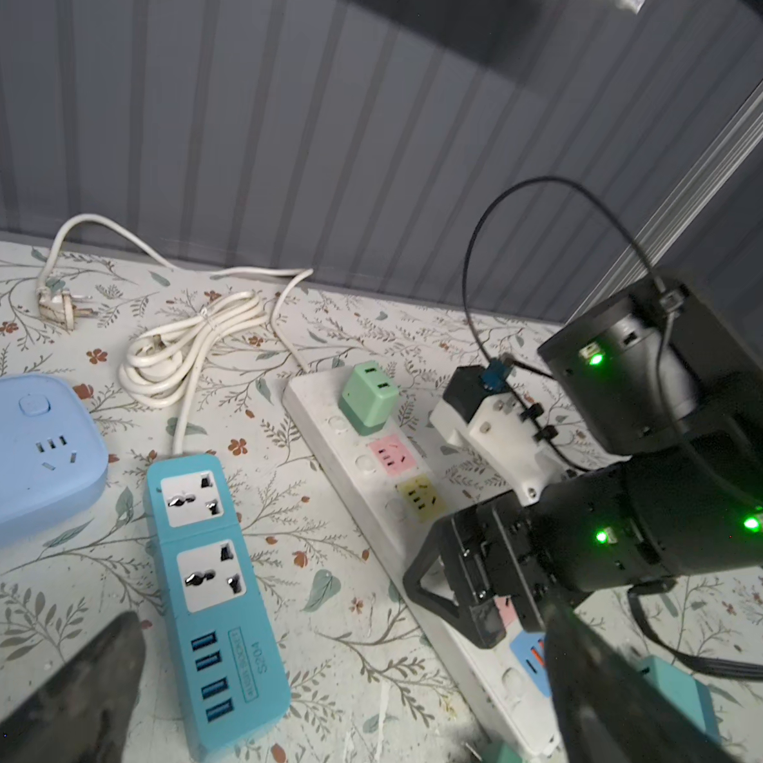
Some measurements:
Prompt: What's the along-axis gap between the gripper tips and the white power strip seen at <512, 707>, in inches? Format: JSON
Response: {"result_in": 3.7}

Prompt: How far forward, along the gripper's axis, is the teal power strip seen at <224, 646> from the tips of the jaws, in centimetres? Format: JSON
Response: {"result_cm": 9.0}

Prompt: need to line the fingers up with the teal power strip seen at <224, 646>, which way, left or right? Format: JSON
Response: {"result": "left"}

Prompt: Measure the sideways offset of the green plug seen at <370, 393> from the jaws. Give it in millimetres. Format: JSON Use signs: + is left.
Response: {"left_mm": -26}

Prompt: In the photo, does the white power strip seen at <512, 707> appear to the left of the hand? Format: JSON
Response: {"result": false}

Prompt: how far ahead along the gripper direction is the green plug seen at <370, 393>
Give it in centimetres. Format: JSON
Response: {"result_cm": 24.8}

